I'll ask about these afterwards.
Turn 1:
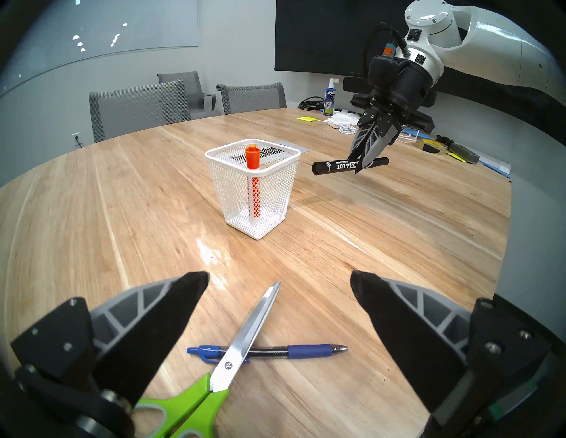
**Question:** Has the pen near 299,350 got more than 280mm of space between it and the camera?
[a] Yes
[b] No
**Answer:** [b] No

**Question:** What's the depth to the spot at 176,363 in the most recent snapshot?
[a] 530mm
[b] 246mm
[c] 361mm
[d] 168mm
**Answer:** [d] 168mm

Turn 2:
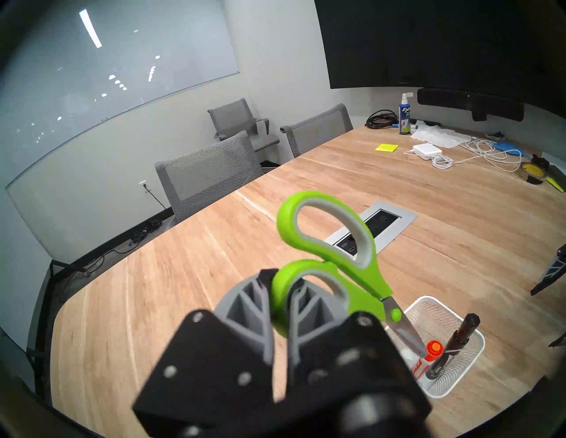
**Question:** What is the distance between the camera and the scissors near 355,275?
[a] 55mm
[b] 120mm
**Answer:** [b] 120mm

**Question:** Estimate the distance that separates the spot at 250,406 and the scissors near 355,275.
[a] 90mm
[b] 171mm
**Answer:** [a] 90mm

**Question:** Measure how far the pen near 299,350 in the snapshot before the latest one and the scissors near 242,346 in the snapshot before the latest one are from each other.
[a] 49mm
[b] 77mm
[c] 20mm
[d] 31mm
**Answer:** [a] 49mm

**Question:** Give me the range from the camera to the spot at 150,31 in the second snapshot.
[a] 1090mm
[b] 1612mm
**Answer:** [b] 1612mm

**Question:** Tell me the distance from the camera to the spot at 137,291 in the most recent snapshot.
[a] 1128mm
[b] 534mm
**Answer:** [b] 534mm

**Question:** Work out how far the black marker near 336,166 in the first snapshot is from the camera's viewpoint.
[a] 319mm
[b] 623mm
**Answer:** [a] 319mm

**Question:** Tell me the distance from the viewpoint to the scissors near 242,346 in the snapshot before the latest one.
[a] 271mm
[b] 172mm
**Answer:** [b] 172mm

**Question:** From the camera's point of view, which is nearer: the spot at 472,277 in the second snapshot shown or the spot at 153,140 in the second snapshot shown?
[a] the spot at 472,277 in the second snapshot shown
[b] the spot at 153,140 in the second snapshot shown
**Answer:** [a] the spot at 472,277 in the second snapshot shown

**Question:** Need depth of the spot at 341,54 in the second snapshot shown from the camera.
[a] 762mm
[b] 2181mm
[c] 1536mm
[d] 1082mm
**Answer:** [d] 1082mm

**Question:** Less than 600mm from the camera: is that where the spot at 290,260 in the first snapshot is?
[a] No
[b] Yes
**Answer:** [b] Yes

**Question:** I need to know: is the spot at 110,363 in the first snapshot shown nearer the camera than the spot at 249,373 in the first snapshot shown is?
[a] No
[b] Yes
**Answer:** [b] Yes

